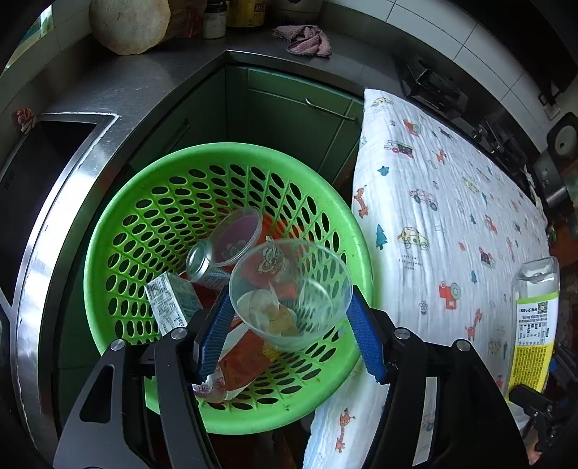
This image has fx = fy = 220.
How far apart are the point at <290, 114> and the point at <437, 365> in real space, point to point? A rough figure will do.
58 cm
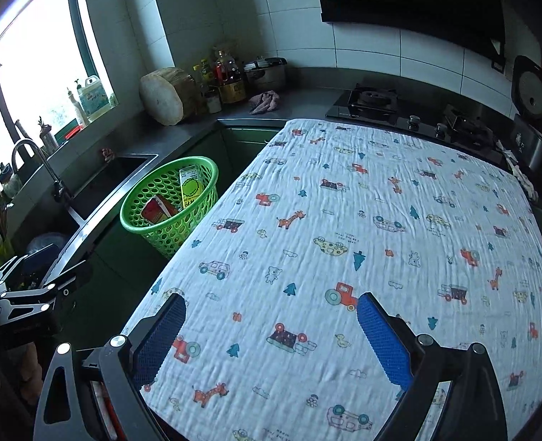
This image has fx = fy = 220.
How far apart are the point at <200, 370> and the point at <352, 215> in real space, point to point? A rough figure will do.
32 cm
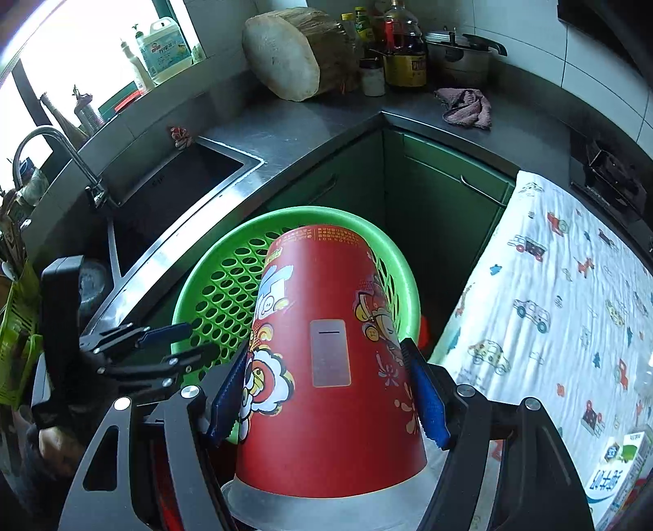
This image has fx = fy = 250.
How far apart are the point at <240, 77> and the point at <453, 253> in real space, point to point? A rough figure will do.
88 cm
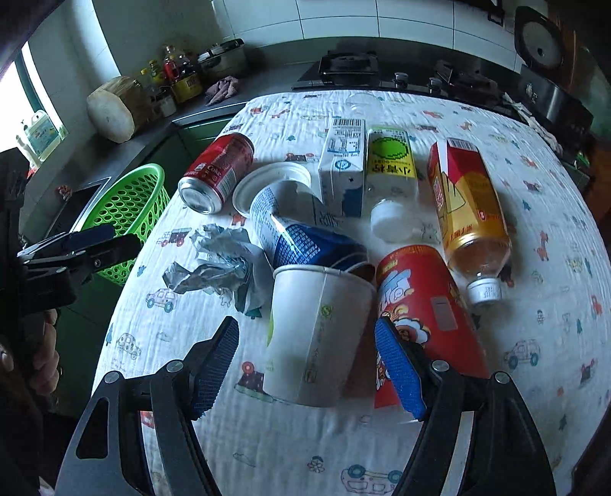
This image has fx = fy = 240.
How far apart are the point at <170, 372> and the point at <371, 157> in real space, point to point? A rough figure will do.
25 cm
